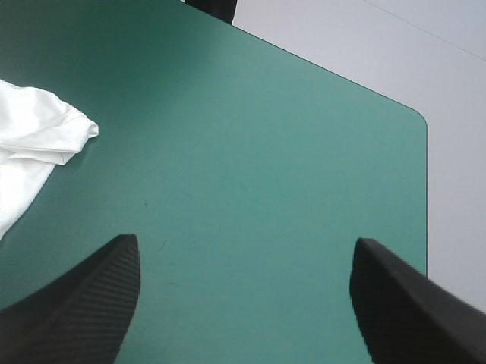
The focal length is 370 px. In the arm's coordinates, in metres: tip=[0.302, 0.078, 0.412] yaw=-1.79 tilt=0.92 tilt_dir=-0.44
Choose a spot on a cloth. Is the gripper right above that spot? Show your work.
Cloth: at (42, 130)
Going straight down, the gripper lands at: (152, 343)
Error right in the picture ≈ -0.155 m
Error up in the picture ≈ 0.212 m
Picture right, in the arm's axes = (cos(yaw), sin(yaw)) = (cos(-1.79), sin(-1.79)) = (-0.217, -0.976)
Picture up, in the arm's axes = (-sin(yaw), cos(yaw)) = (0.976, -0.217)
Move = error right * picture right + error up * picture up = -0.155 * (-0.217, -0.976) + 0.212 * (0.976, -0.217) = (0.241, 0.105) m
Target = tip + move = (0.302, 0.078) + (0.241, 0.105) = (0.543, 0.183) m
Distance to move = sqrt(0.241^2 + 0.105^2) = 0.263 m
Lined up (within 0.02 m)? 0.263 >= 0.02, so no
